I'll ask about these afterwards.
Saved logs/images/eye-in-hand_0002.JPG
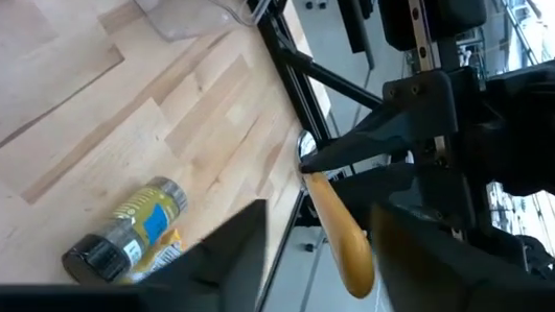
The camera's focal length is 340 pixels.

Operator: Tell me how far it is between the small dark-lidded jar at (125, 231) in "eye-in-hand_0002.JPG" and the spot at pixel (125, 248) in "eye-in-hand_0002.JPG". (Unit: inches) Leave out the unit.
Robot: 0.6
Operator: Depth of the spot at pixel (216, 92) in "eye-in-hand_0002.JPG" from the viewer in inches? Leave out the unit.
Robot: 18.2
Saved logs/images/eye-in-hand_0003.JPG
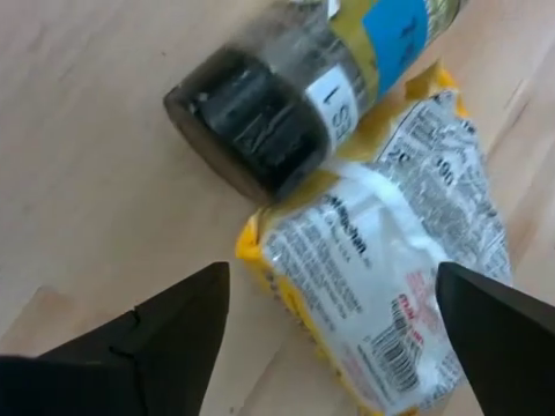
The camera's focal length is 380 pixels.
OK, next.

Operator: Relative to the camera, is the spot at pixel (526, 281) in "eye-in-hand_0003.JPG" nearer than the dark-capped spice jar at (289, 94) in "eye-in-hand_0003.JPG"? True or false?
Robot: false
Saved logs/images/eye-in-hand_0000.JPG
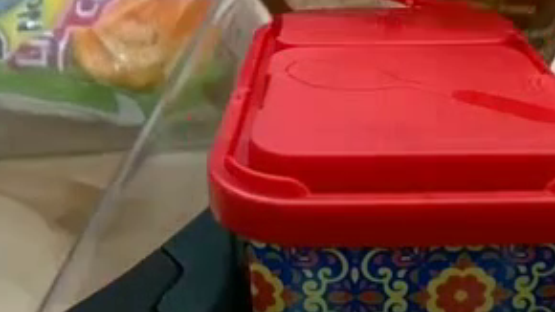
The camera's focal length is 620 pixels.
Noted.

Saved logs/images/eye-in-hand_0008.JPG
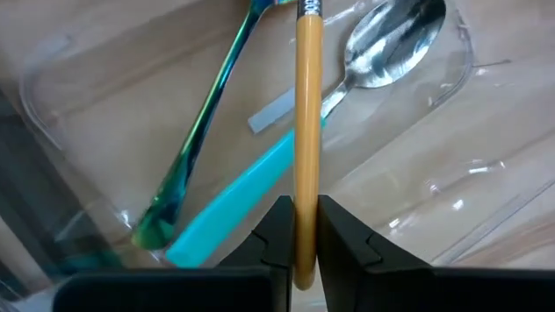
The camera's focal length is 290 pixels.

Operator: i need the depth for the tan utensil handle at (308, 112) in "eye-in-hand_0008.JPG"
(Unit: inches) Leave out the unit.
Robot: 3.5
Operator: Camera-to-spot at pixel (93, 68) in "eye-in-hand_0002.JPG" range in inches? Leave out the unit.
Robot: 12.3
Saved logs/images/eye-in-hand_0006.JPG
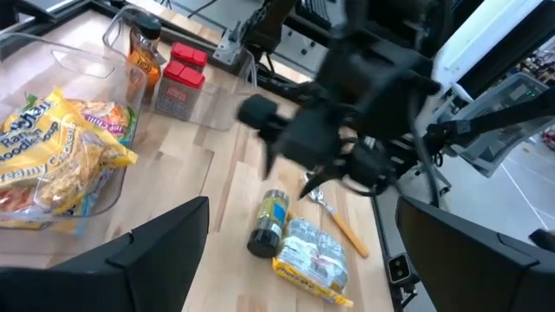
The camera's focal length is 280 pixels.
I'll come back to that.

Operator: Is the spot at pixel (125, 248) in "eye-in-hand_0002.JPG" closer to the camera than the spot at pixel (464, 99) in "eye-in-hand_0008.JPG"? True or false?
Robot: false
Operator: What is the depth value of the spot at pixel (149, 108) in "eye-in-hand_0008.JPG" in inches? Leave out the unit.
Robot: 5.8
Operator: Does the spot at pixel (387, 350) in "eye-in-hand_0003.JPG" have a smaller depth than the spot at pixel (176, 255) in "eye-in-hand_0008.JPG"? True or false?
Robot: true
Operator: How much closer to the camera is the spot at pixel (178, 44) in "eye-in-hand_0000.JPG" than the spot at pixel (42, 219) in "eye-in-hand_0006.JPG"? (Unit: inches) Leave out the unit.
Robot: 2.4
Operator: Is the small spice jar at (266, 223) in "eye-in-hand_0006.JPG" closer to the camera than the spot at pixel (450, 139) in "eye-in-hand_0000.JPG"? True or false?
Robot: false
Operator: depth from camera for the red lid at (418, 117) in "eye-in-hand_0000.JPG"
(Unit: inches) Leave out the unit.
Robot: 2.8
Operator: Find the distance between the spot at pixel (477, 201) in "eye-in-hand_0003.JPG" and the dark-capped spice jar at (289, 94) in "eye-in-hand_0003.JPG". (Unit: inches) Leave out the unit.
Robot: 3.4
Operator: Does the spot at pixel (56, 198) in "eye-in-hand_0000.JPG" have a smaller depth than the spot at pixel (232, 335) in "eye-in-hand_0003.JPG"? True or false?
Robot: false
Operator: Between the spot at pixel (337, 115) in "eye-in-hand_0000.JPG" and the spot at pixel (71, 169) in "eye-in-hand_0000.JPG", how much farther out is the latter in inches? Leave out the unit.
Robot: 6.3
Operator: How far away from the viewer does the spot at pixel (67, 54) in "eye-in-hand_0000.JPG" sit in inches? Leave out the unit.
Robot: 7.8
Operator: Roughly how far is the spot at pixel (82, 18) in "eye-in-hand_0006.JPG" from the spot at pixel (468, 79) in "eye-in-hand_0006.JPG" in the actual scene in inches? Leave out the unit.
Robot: 176.0
